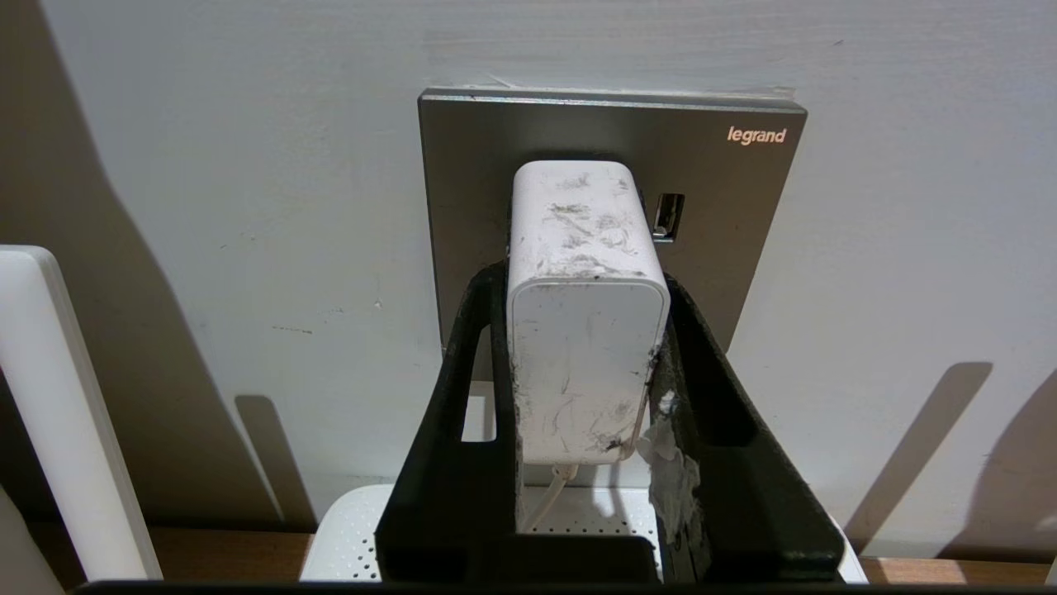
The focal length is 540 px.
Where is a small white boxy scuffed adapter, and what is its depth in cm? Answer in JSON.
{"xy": [582, 315], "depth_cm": 10.3}
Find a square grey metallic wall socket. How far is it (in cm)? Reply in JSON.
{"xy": [744, 190], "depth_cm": 13.2}
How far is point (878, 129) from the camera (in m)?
0.130
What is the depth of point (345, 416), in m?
0.206
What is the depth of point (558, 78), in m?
0.125
